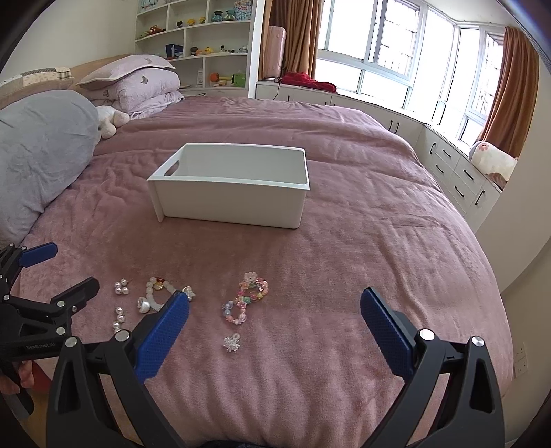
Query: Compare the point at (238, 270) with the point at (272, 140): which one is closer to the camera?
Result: point at (238, 270)
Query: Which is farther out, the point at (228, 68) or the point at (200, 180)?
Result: point at (228, 68)
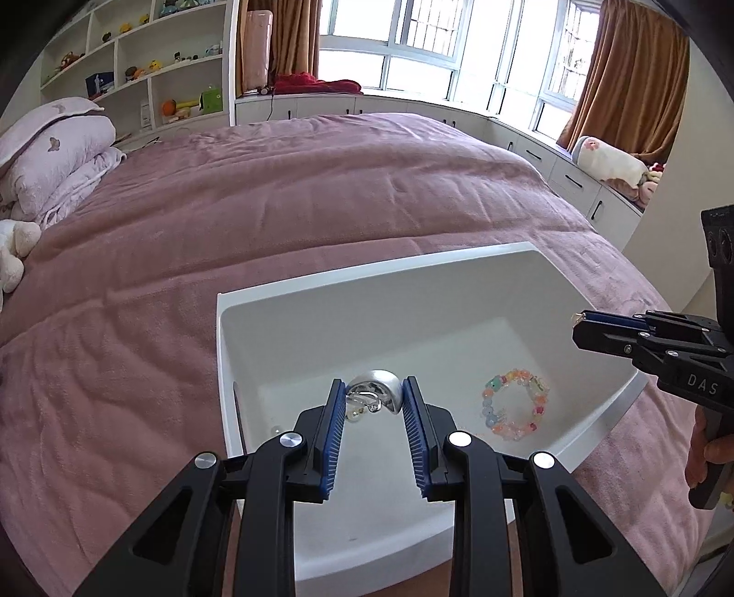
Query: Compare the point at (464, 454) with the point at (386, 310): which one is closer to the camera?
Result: point at (464, 454)
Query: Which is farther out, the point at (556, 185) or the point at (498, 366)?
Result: point at (556, 185)
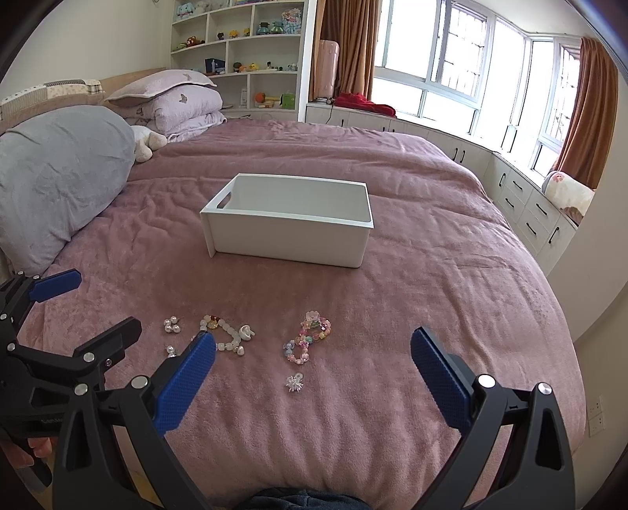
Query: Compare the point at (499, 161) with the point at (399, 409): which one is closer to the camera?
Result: point at (399, 409)
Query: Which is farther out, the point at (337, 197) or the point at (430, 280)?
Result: point at (337, 197)
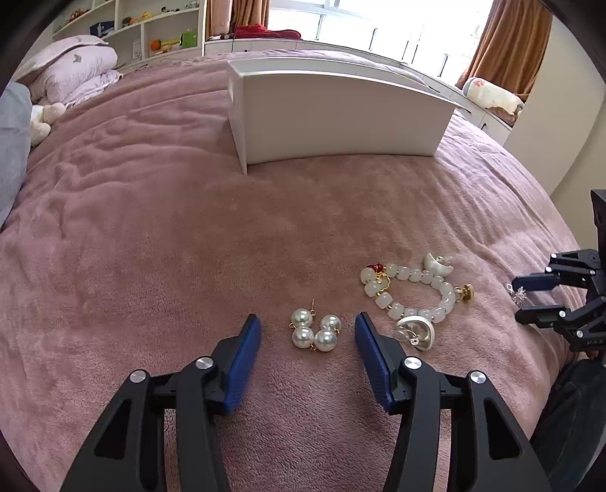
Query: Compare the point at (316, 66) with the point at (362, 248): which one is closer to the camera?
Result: point at (362, 248)
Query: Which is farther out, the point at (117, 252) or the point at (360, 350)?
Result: point at (117, 252)
